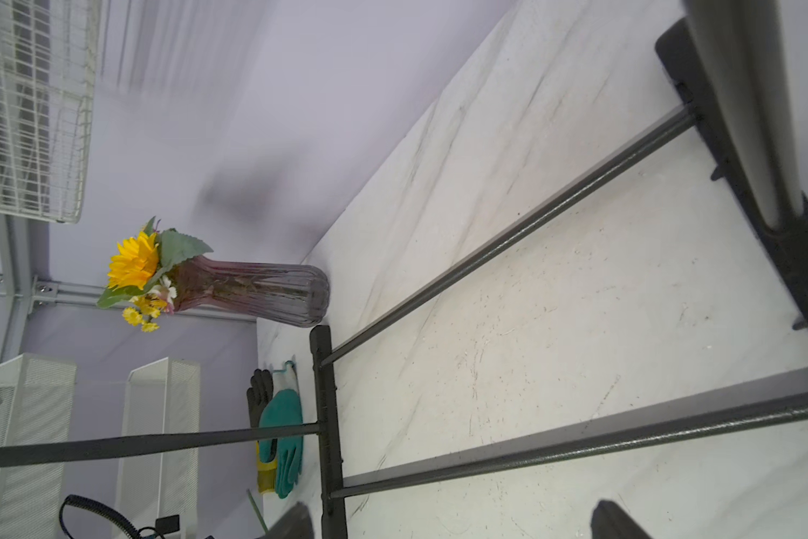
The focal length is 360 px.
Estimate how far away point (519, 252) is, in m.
0.360
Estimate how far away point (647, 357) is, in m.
0.270
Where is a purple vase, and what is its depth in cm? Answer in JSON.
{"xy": [280, 293], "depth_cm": 58.5}
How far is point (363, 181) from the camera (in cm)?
62.0
